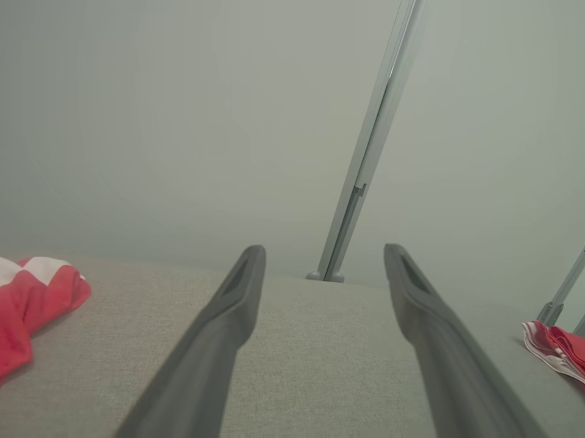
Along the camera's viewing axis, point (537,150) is 78.1 centimetres out.
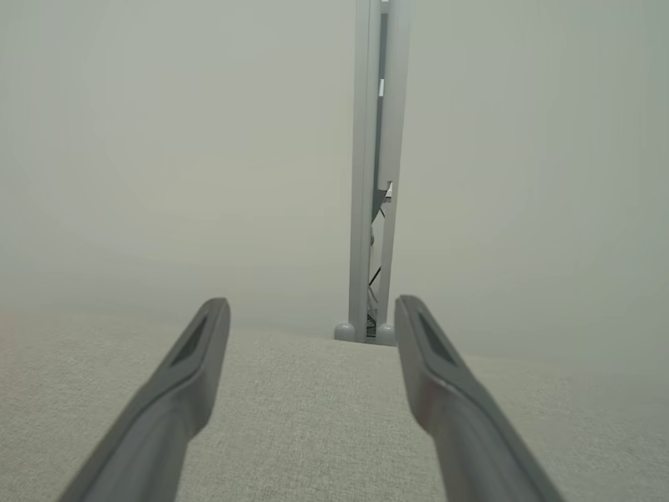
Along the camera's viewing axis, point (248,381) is 36.2 centimetres out.
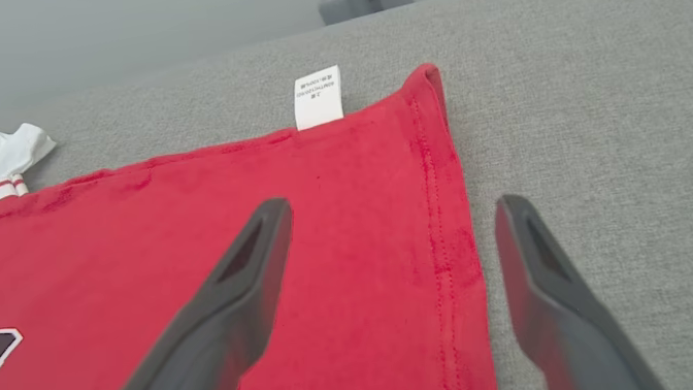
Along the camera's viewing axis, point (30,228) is 29.3 centimetres out.
